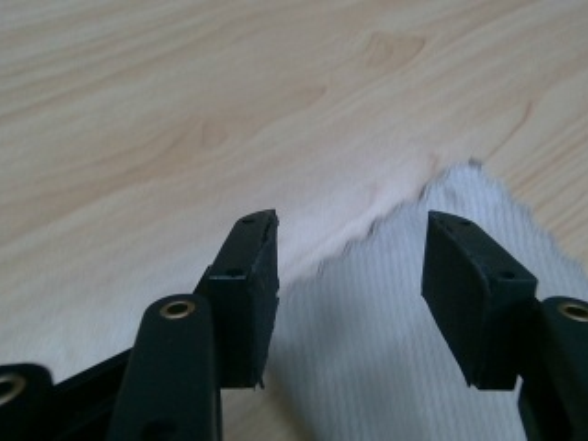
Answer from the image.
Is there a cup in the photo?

No, there is no cup in view.

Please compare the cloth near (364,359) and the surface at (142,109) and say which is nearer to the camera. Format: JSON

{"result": "cloth near (364,359)"}

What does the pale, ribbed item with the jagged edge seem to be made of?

Woven fabric

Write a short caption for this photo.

A black robotic gripper reaches over a pale striped cloth on a light wood-grain surface.

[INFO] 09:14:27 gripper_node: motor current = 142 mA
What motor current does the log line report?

The log line reports a motor current of 142 mA.

